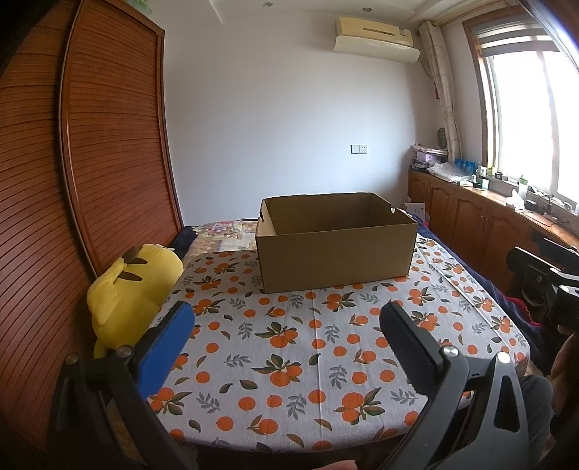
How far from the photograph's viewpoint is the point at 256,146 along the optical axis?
1962 mm

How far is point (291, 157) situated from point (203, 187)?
931mm

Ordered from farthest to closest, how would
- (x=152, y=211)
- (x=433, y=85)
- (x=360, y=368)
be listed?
(x=433, y=85) → (x=152, y=211) → (x=360, y=368)

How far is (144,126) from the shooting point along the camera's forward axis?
2.674ft

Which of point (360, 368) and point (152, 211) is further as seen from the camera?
point (152, 211)

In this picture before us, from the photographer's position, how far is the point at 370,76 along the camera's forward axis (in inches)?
65.01

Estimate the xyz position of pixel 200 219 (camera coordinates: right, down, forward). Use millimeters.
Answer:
(-936, -212, 2260)

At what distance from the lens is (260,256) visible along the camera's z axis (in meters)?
0.377

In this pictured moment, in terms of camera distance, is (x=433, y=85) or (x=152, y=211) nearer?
(x=152, y=211)

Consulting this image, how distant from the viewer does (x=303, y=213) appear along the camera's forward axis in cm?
58.9

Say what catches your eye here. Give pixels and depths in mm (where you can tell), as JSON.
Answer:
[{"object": "yellow plush toy", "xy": [130, 286], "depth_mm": 525}, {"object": "wooden slatted wardrobe", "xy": [91, 163]}, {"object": "open brown cardboard box", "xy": [335, 253], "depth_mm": 382}, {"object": "orange-print cloth", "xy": [297, 347], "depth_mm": 298}]

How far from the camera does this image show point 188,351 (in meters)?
0.288

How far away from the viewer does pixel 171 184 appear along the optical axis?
1.119 m

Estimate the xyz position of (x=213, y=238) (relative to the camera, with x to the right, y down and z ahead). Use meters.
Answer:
(-0.419, -0.007, 1.212)

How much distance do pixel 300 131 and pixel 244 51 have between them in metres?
1.023

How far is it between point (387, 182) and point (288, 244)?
214.2 cm

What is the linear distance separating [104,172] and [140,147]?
29.5 centimetres

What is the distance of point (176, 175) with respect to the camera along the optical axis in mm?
2033
